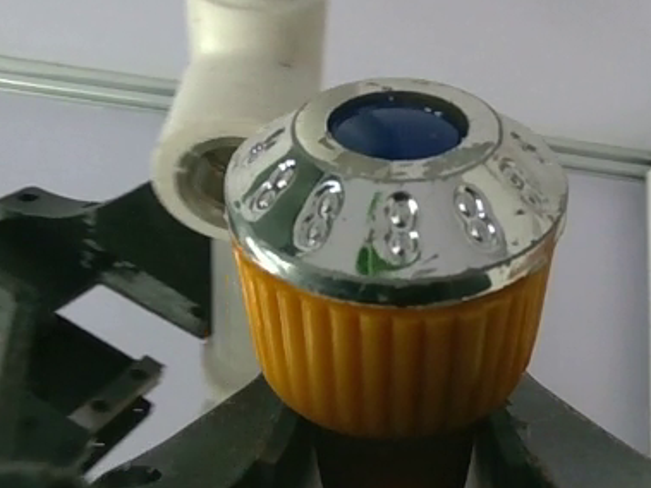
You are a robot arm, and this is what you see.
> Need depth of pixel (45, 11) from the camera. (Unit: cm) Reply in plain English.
From where the picture was taken, pixel (45, 11) is about 78.8 cm away.
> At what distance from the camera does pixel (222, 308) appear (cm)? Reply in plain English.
Pixel (222, 308) has a depth from the camera of 26.4 cm.
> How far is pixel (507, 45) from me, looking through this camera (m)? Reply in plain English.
Pixel (507, 45) appears at a camera distance of 0.707 m.
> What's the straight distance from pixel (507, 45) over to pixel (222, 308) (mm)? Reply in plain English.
A straight line from pixel (507, 45) to pixel (222, 308) would be 536 mm long.
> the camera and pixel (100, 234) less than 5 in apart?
No
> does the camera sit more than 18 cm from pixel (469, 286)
No
